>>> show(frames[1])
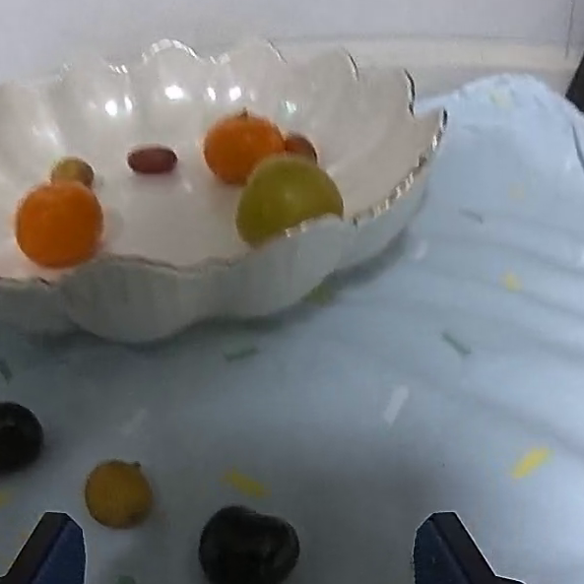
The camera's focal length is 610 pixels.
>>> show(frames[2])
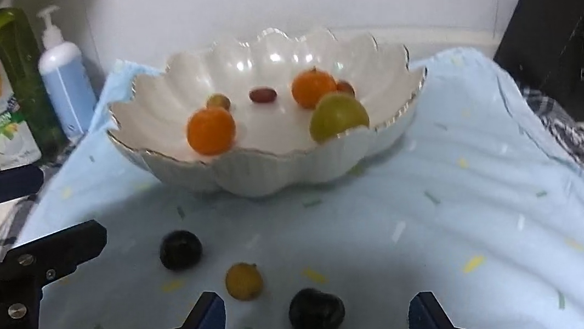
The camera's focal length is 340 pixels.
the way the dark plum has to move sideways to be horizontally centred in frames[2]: right.
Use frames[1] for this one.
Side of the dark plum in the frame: left.
